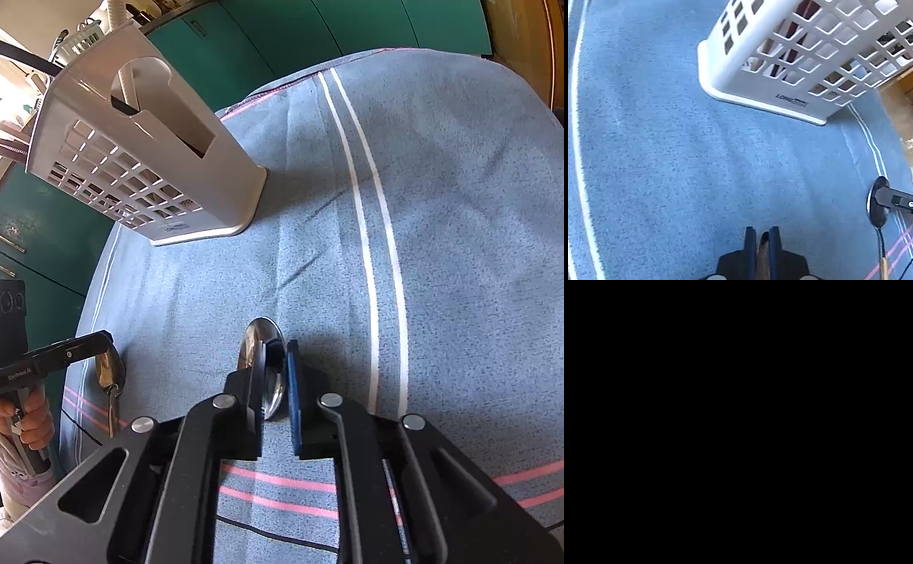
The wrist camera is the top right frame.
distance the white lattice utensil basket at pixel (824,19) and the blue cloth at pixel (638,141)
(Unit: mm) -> 126
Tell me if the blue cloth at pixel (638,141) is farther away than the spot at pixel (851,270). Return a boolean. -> False
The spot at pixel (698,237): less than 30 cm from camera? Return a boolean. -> True
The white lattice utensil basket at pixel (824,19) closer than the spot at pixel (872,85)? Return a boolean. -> True
